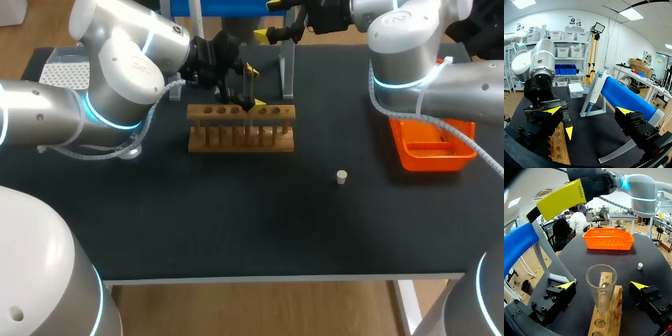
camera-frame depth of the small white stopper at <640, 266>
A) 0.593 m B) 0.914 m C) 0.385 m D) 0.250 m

D) 0.250 m

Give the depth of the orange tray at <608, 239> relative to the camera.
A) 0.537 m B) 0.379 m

B) 0.379 m

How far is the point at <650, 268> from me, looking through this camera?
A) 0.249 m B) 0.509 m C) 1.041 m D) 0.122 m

A) 0.249 m

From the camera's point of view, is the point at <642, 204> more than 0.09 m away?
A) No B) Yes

B) Yes

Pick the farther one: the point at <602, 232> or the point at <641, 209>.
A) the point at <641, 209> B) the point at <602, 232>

B) the point at <602, 232>

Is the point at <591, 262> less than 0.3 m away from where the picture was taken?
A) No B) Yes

A) No

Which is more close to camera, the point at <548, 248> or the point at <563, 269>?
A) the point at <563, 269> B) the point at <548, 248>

B) the point at <548, 248>

